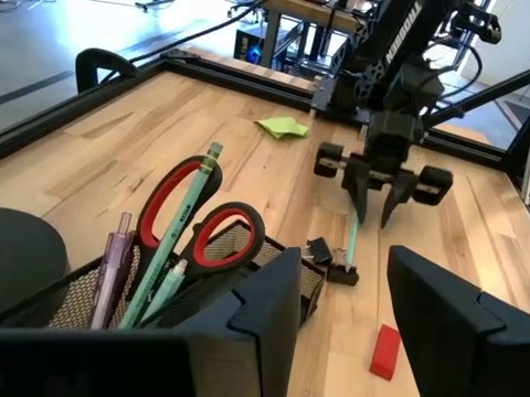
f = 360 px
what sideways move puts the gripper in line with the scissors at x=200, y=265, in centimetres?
Left: 7.9 cm
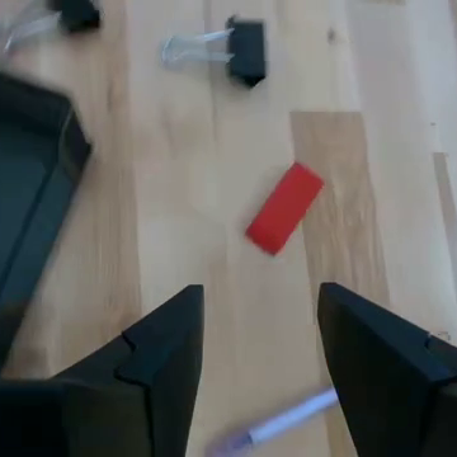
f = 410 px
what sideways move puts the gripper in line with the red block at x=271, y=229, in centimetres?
Right: 1.2 cm
